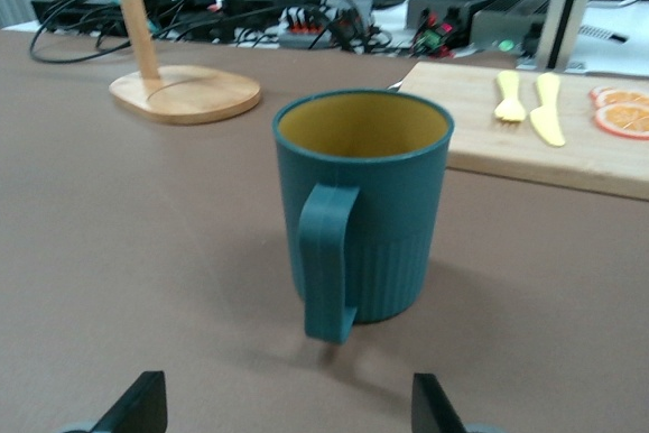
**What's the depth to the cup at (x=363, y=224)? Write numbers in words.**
nineteen centimetres

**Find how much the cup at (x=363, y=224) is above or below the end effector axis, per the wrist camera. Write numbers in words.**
up: six centimetres

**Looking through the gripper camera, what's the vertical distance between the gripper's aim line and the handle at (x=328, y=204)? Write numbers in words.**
up: seven centimetres

